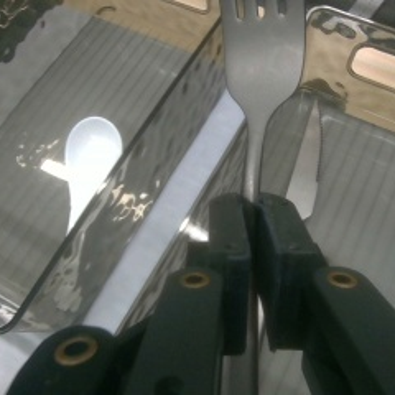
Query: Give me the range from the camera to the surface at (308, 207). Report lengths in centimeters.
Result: 24.8 centimeters
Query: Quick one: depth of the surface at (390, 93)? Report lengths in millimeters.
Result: 247 millimeters
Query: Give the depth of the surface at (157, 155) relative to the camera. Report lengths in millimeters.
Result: 230 millimeters
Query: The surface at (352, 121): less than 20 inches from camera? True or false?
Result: True
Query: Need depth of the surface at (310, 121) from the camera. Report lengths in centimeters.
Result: 27.6 centimeters
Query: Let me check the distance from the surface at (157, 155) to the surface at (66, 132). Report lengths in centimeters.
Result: 10.4 centimeters
